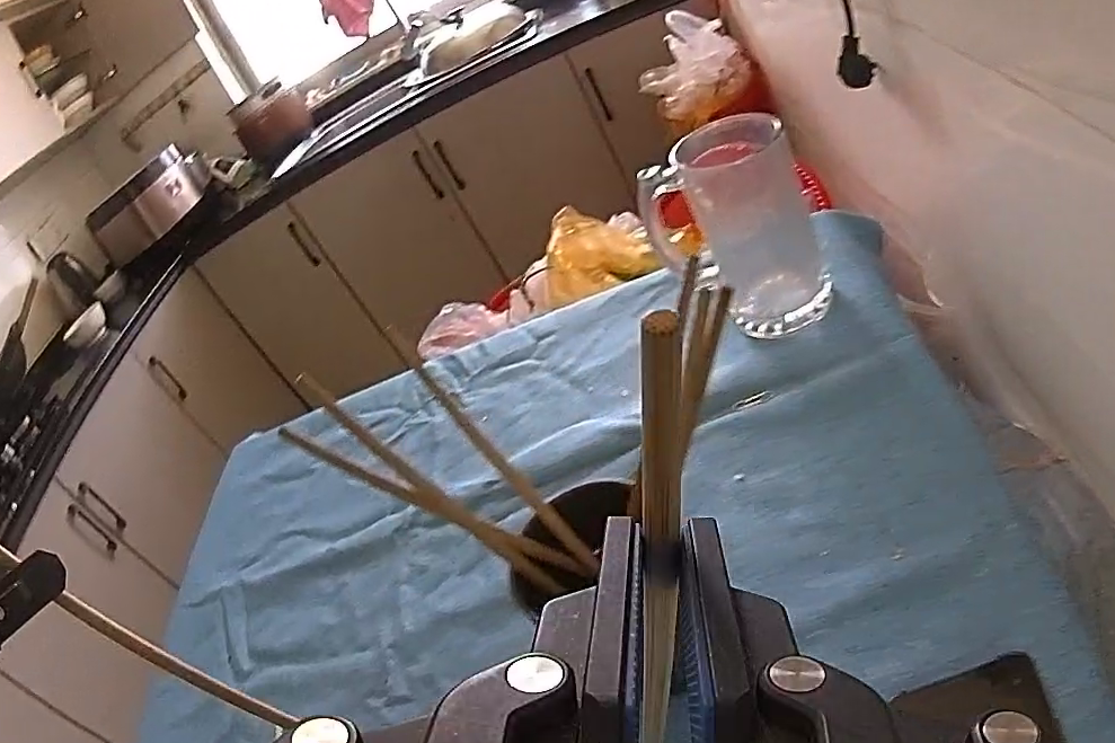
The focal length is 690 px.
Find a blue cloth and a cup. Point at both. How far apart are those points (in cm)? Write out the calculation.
Blue cloth: at (840, 466), depth ≈ 41.2 cm
Cup: at (733, 166), depth ≈ 43.5 cm
Gap across the image ≈ 20.1 cm
Depth gap = 43.5 − 41.2 = 2.3 cm
Total distance = √(gap across the image² + depth gap²) = √(20.1² + 2.3²) = 20.2 cm
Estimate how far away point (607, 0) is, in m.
1.40
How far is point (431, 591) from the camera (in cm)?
45.5
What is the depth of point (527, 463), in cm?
51.4
